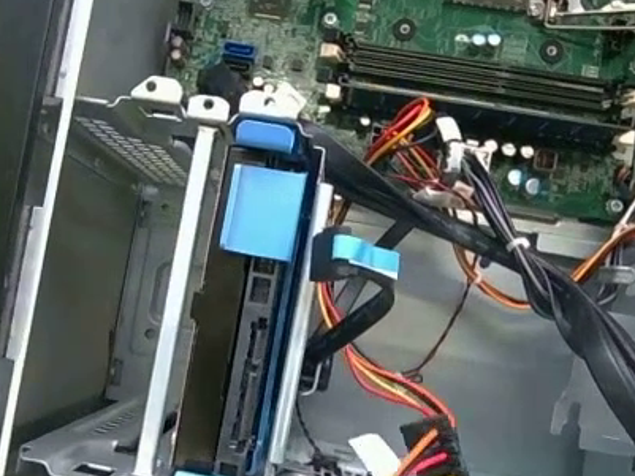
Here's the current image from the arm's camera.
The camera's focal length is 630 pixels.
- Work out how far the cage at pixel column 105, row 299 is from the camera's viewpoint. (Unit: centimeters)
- 30.4 centimeters.
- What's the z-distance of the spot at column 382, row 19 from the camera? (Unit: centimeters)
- 33.8 centimeters.
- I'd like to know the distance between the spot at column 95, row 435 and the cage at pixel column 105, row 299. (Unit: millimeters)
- 97 millimeters.
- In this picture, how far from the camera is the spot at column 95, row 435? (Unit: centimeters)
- 22.0 centimeters.
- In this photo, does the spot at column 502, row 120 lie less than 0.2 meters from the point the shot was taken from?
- Nope.
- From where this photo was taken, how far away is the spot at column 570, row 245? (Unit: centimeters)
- 33.1 centimeters.
